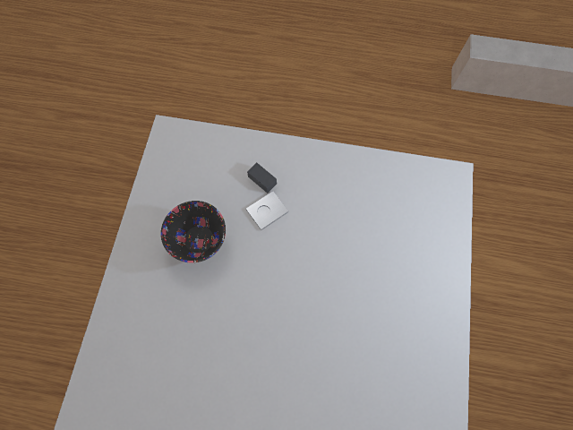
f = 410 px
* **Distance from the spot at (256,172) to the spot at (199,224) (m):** 0.181 m
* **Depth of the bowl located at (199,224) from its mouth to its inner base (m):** 0.065 m
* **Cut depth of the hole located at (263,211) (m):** 0.007 m
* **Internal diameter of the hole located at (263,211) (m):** 0.032 m
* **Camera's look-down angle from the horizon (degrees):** 70 deg
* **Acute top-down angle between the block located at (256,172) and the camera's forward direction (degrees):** 49 deg
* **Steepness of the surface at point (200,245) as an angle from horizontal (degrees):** 0 deg
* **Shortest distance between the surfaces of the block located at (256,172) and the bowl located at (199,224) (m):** 0.124 m
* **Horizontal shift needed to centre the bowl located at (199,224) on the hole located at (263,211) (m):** 0.162 m
